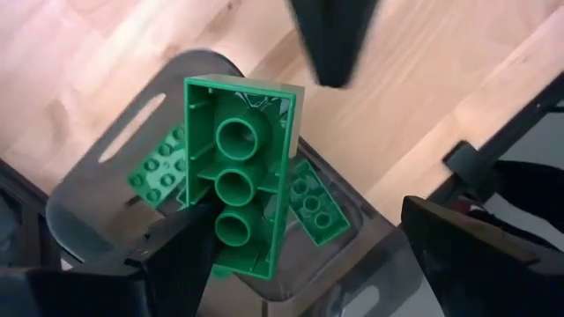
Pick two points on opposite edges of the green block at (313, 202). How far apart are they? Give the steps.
True size ≈ 3.1 cm
Edge pixels: (295, 215), (328, 193)
Size in the image = √((328 - 295)² + (215 - 193)²) = 40 px
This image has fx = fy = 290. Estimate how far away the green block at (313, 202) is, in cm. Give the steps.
Distance from the camera = focal length · true size / size in the image = 290 · 3.1 / 40 = 22.5 cm
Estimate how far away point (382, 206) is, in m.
0.25
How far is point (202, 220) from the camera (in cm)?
8.9
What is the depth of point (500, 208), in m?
0.25
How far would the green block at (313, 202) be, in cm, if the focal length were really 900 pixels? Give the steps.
Distance from the camera = focal length · true size / size in the image = 900 · 3.1 / 40 = 69.8 cm
